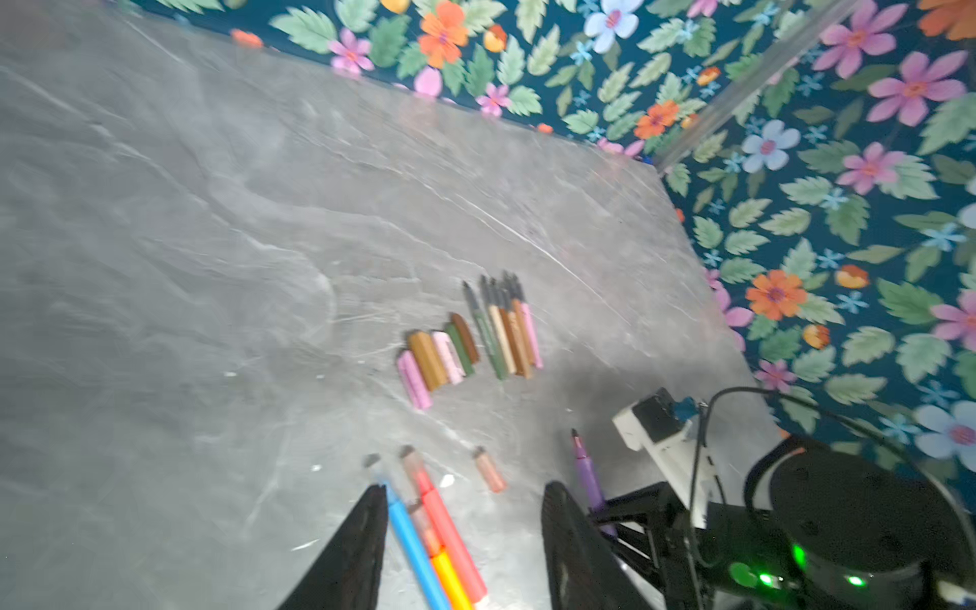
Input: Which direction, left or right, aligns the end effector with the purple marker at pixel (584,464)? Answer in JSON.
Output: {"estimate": "right"}
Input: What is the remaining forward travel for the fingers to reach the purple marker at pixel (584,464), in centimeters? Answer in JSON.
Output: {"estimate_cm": 17.3}
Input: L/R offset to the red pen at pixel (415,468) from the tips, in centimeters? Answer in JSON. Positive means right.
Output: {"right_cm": -4.6}
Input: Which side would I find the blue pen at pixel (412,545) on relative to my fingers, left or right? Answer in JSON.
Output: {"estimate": "left"}
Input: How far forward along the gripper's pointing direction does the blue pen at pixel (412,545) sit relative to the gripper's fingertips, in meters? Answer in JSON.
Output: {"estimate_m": 0.113}
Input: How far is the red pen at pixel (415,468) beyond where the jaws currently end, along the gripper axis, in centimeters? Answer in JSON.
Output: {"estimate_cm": 15.9}
